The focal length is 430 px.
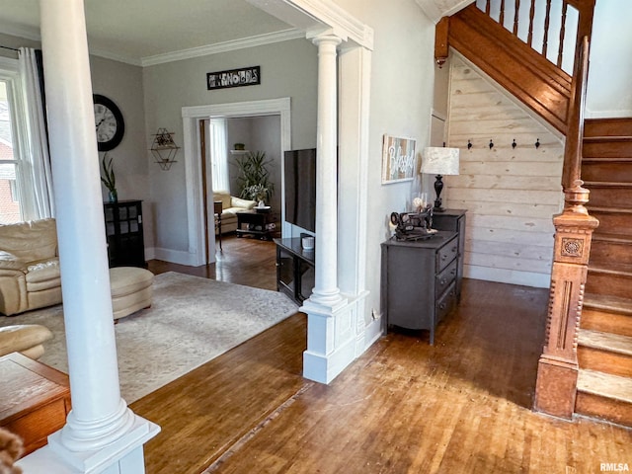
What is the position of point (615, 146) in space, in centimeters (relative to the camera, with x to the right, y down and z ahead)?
(240, -72, 344)

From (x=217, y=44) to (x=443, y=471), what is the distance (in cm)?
485

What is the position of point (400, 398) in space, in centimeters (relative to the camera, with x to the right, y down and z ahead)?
(52, 99, 263)

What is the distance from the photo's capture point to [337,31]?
254cm

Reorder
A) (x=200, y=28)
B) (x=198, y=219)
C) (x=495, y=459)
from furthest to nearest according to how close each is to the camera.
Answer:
(x=198, y=219)
(x=200, y=28)
(x=495, y=459)

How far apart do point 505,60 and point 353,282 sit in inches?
108

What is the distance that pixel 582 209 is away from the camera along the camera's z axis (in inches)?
92.7

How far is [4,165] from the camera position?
4.74 m

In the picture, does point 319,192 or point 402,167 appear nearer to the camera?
point 319,192

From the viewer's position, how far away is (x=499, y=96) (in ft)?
15.6

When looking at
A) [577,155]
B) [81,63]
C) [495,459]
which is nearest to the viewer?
[81,63]

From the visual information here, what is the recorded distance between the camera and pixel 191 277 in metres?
5.27

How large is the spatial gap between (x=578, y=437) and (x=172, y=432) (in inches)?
84.2

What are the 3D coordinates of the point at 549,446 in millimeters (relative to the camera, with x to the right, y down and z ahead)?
(1184, 1064, 2178)

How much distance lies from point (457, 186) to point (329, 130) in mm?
2914

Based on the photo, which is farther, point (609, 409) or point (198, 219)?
point (198, 219)

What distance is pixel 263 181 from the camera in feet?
30.1

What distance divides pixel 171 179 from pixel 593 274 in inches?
199

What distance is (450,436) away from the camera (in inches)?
88.9

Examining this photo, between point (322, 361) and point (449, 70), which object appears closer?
point (322, 361)

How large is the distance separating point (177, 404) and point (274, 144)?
7431mm

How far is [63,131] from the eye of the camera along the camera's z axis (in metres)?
1.30

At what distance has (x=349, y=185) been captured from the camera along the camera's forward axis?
116 inches
